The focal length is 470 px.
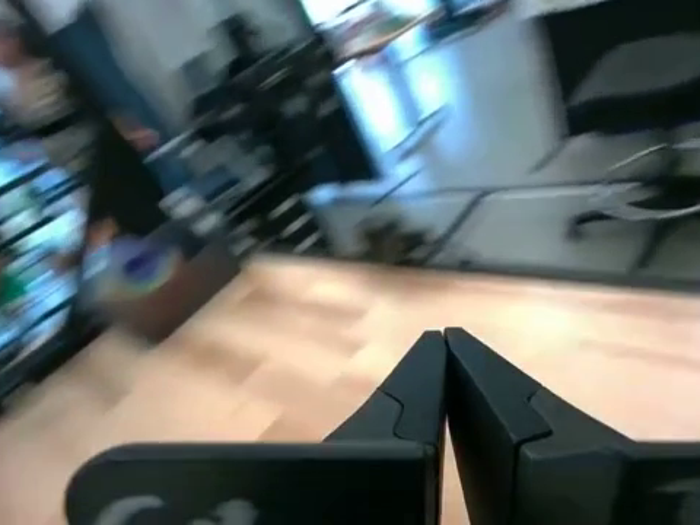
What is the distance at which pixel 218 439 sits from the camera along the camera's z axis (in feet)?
1.33

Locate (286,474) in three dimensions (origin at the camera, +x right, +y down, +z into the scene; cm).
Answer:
(-0.5, 1.6, 3.6)

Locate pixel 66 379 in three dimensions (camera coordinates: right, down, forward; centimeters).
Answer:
(-37.5, 15.7, 66.1)

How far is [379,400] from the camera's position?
0.07 meters

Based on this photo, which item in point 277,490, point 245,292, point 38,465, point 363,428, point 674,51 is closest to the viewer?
point 277,490

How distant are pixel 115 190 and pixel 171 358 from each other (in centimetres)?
30.3

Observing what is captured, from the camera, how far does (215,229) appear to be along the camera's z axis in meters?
0.70

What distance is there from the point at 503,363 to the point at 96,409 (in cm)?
56.8

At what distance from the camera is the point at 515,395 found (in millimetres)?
69

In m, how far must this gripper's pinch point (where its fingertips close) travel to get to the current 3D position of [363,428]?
0.05

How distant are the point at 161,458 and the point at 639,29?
1.23m

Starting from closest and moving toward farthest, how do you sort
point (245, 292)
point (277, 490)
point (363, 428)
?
point (277, 490)
point (363, 428)
point (245, 292)

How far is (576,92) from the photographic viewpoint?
106.0 cm

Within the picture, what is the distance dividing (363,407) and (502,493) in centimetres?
2.2

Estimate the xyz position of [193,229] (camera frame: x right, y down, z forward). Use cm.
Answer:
(-22.5, -4.7, 71.0)

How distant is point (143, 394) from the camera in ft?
1.72

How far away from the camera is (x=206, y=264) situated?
660 millimetres

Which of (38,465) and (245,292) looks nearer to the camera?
(38,465)

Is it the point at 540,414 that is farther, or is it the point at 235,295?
the point at 235,295

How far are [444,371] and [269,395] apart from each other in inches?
14.83

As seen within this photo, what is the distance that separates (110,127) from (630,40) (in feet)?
3.37

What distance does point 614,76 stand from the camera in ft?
3.33

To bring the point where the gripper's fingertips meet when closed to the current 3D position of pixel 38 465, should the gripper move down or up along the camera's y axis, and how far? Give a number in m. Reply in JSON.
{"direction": "down", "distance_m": 0.179}

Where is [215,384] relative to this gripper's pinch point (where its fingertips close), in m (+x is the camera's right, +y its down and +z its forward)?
(-0.154, 0.101, 0.376)

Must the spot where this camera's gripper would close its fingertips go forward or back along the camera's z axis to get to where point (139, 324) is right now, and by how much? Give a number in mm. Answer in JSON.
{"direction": "forward", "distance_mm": 490}

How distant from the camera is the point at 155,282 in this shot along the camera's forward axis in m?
0.62

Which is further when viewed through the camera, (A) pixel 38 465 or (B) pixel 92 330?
(B) pixel 92 330
